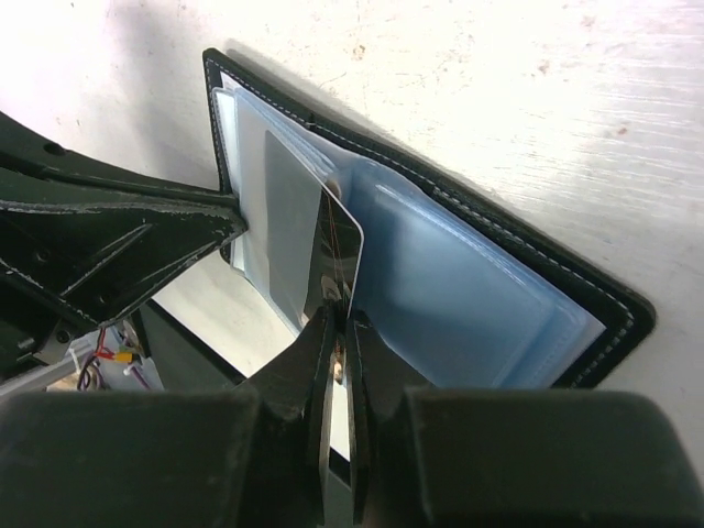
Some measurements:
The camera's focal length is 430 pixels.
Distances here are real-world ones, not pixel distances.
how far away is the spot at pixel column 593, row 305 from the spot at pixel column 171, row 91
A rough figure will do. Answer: roughly 0.19 meters
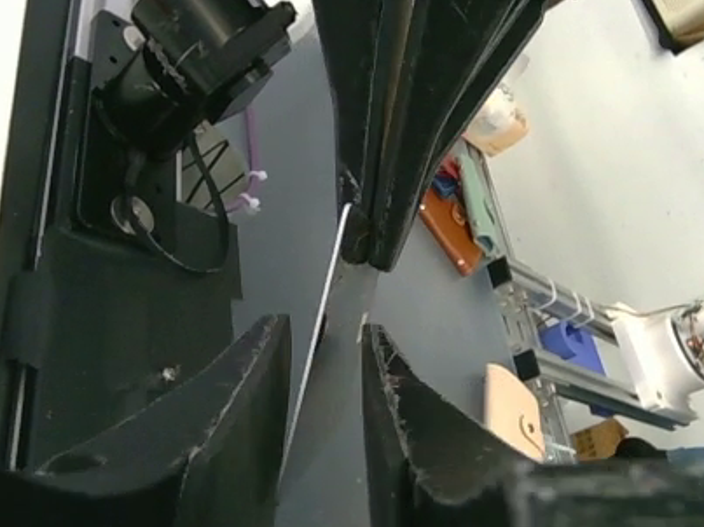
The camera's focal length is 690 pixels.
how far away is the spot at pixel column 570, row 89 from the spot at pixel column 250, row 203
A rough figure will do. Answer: roughly 2.36 meters
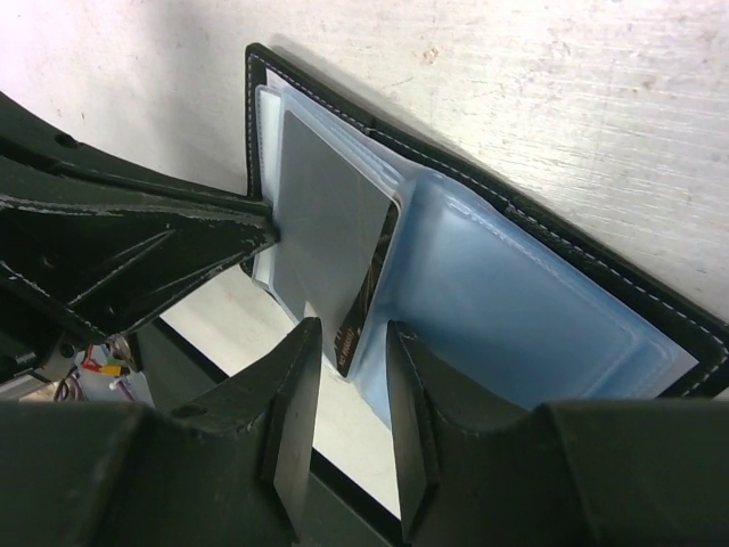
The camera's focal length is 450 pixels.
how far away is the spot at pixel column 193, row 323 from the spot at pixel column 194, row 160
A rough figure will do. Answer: roughly 0.12 meters
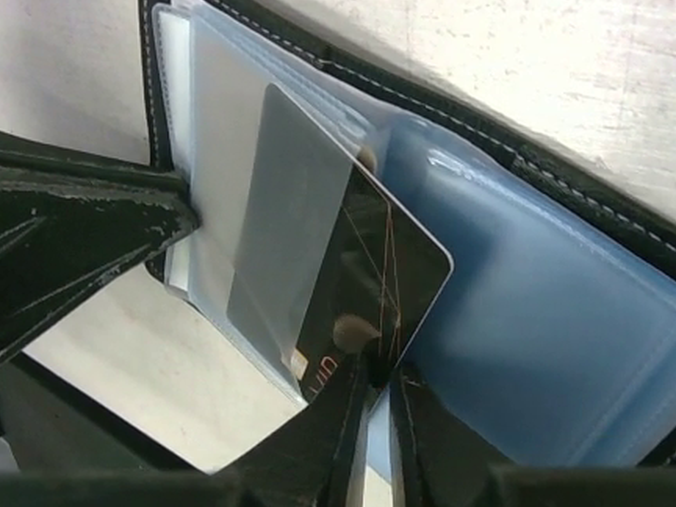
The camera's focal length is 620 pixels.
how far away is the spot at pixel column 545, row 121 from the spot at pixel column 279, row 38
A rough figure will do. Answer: roughly 0.06 meters
